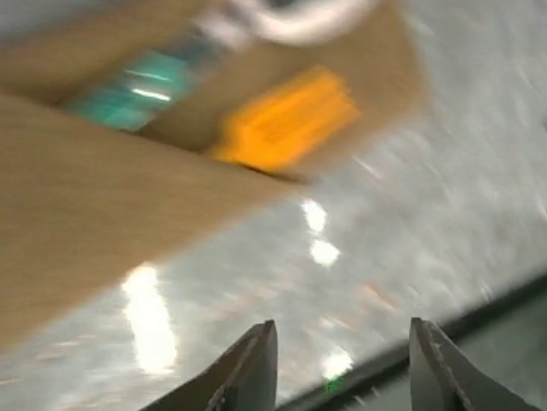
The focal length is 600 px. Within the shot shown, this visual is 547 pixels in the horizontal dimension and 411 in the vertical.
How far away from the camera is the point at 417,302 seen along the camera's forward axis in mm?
331

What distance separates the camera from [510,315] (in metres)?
0.38

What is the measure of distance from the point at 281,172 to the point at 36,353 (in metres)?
0.11

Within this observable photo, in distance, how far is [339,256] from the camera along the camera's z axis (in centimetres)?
29.4

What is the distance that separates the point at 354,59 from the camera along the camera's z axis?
249 millimetres

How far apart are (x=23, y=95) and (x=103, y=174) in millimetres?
31

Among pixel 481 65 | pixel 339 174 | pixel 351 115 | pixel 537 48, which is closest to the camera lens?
pixel 351 115

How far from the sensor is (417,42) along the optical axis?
0.971 ft

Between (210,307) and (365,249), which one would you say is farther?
(365,249)

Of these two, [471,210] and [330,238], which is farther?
[471,210]

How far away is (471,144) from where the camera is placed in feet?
1.09

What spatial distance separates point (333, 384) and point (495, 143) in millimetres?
167

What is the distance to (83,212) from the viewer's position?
0.658 feet

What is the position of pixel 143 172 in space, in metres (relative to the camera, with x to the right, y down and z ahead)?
(-0.042, -0.010, 0.205)

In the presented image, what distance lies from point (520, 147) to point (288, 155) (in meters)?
0.18

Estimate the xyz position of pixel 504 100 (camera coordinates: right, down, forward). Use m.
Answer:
(0.133, -0.061, 0.339)

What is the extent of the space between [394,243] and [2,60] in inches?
7.79

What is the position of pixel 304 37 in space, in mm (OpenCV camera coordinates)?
(13, -65, 241)

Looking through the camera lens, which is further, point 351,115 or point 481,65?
point 481,65

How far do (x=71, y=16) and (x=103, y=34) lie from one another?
0.02 metres

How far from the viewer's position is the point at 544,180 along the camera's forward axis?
375 mm

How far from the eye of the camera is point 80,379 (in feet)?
0.78

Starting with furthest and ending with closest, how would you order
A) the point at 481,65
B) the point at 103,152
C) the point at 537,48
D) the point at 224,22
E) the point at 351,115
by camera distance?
the point at 537,48 → the point at 481,65 → the point at 351,115 → the point at 224,22 → the point at 103,152
